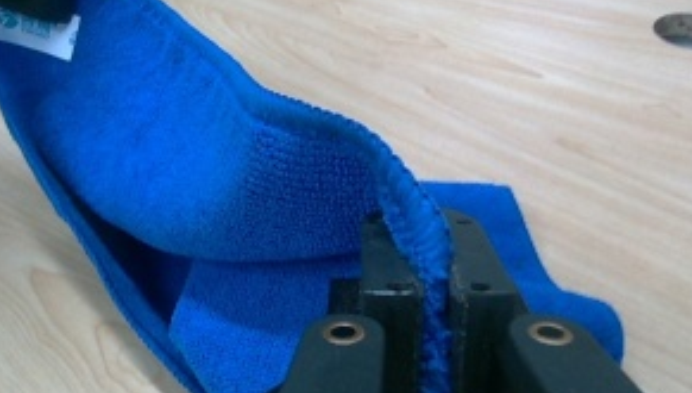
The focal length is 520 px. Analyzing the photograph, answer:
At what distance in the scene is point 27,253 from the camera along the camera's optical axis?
275 millimetres

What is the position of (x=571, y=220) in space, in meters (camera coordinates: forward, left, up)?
(0.247, -0.111, -0.012)

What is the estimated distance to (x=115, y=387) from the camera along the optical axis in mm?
215

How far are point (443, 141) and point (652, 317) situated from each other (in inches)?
5.58

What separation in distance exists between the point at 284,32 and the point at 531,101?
0.20m

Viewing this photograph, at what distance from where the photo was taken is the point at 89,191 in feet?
0.69

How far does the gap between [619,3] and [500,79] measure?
137mm

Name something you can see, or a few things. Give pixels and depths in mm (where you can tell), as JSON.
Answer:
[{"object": "cloth", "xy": [200, 156]}, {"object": "white label", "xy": [32, 32], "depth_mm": 230}]

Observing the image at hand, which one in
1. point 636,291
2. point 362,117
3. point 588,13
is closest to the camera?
point 636,291

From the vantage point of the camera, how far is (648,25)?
0.36 metres

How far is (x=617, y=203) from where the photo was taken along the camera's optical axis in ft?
0.82

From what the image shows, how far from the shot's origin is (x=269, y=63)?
0.38 meters

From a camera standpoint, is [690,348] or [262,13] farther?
[262,13]

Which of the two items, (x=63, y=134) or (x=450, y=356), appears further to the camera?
(x=63, y=134)

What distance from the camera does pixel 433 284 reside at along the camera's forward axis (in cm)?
8.5

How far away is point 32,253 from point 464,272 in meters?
0.27

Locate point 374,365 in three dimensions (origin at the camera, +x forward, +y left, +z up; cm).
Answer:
(6.4, -0.4, -2.1)

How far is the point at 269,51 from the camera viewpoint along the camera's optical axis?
39.2 centimetres
